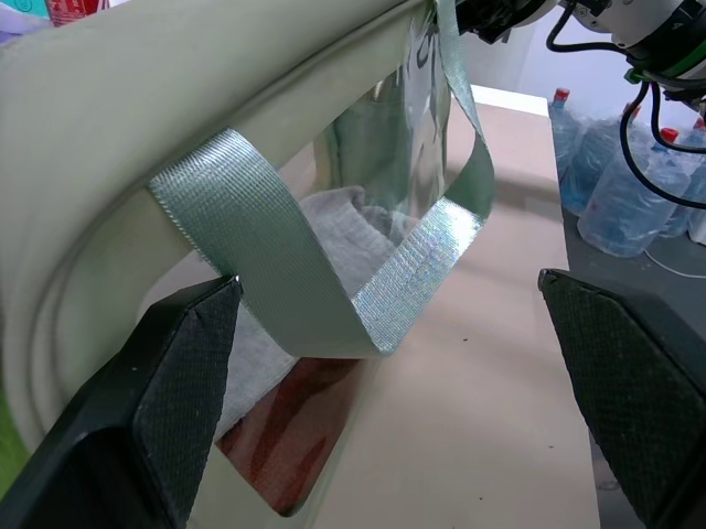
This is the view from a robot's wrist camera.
From the viewpoint of this photo, the loose strap at pixel 321,287 is 108 mm away.
The scene depth at the spot at 214,356 is 83 mm.
From the camera's viewpoint, the farther of the spot at 362,224 and the spot at 100,249 is the spot at 362,224.
As the crow flies, the loose strap at pixel 321,287 to the spot at 136,268 is 42 mm.
The distance from the camera to the spot at 136,268 is 85 mm.
The scene depth at the spot at 279,66 is 97 mm.
The camera sees the spot at 543,427 at a depth of 217 mm.
From the lens, the spot at 471,362 is about 246 mm away.
